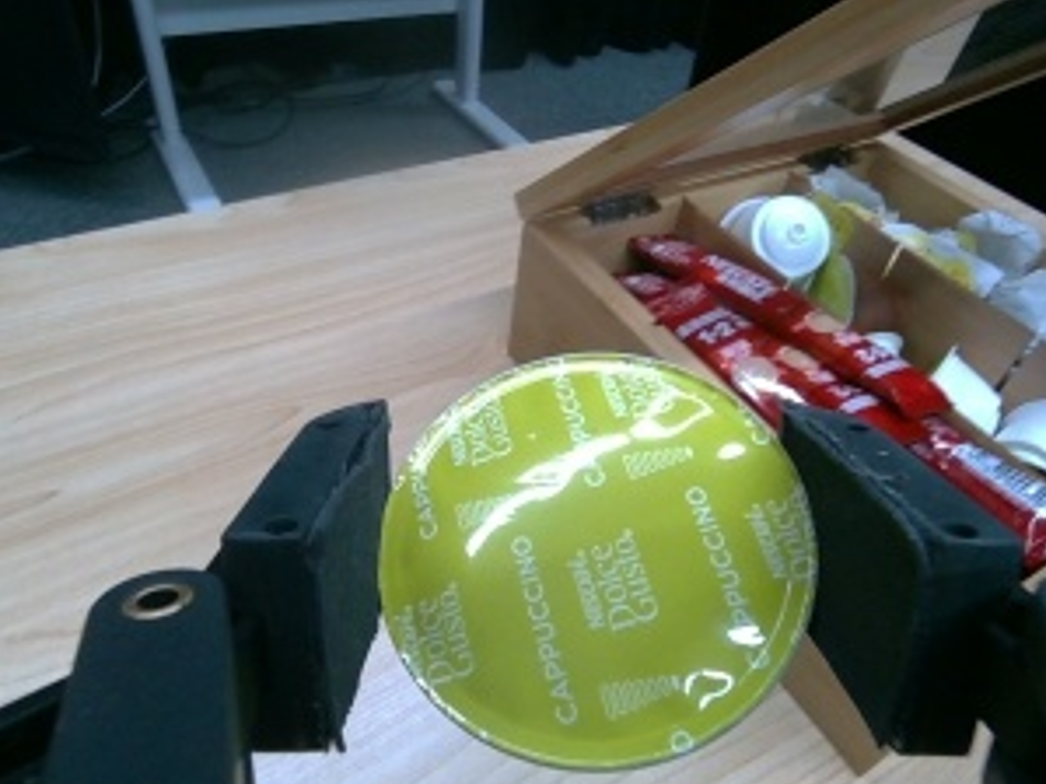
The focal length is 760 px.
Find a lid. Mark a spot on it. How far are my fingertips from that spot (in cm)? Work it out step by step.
Where the fingertips would meet: at (572, 467), depth ≈ 11.4 cm
Lid: at (596, 554), depth ≈ 7.7 cm
Ahead = object depth − fingertip depth = 7.7 − 11.4 = -3.7 cm
Right of the fingertips ≈ -0.1 cm
Down from the fingertips ≈ 0.6 cm
Total distance = √(ahead² + right² + down²) = √((-3.7)² + (-0.1)² + 0.6²) = 3.7 cm
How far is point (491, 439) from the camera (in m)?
0.085
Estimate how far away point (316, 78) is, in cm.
203.5
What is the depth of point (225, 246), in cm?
41.1
